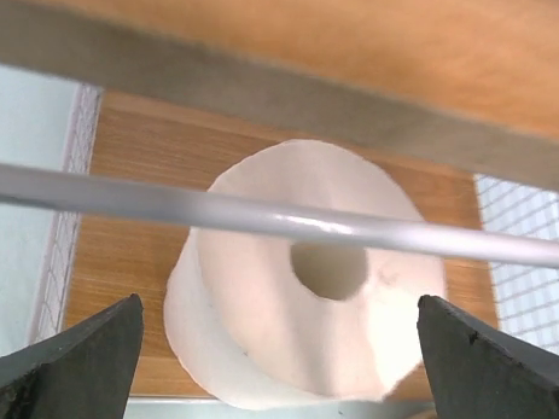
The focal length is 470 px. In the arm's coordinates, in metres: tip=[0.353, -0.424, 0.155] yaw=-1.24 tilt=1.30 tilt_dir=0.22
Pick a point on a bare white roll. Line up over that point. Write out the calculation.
Bare white roll: pixel (275, 321)
Where the gripper would land: (254, 328)
Error right in the picture ≈ 0.008 m
Error up in the picture ≈ 0.002 m
Picture right, in the arm's axes = (cos(yaw), sin(yaw)) = (cos(-1.24), sin(-1.24)) = (0.325, -0.946)
Picture up, in the arm's axes = (-sin(yaw), cos(yaw)) = (0.946, 0.325)
Move = error right × picture right + error up × picture up = 0.008 × (0.325, -0.946) + 0.002 × (0.946, 0.325) = (0.004, -0.007) m
Target = tip + move = (0.353, -0.424) + (0.004, -0.007) = (0.357, -0.431) m
Distance to move = √(0.004² + (-0.007)²) = 0.008 m
Lined up before moving (within 0.02 m)? 0.008 < 0.02, so yes
